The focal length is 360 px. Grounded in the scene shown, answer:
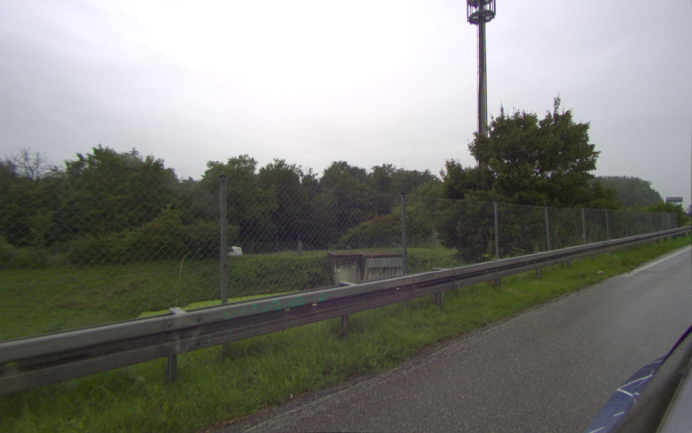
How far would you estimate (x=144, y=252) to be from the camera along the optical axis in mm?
36235

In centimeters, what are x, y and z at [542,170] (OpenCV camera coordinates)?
(1030, -206, 1834)

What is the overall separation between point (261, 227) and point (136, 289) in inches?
1434

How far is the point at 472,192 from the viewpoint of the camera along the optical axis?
16459 millimetres

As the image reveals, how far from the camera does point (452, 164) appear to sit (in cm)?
1841

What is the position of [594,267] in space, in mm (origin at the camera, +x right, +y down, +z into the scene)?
(6735, 1406, 9503)

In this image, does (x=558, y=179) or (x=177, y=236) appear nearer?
(x=558, y=179)

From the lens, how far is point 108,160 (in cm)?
4923

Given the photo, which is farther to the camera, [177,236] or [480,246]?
[177,236]

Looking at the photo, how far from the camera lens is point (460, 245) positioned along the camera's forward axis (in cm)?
1958

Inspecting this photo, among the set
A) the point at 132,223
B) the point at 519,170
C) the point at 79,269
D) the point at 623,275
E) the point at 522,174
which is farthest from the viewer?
the point at 132,223

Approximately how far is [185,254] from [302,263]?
42.1 ft

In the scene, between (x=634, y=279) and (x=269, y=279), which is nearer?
(x=634, y=279)

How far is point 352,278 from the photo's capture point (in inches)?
1626

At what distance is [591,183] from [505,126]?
5509 millimetres

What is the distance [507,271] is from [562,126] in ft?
46.6

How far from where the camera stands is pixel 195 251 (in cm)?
3868

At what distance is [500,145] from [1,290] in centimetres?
3681

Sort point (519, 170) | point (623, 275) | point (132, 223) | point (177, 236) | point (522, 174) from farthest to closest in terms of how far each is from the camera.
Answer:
point (132, 223)
point (177, 236)
point (519, 170)
point (522, 174)
point (623, 275)

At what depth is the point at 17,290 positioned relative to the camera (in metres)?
28.3

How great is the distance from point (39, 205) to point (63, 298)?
27.2 m

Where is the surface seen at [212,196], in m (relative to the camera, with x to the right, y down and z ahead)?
(-22.17, -2.59, 61.54)

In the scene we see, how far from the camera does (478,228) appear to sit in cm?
1704
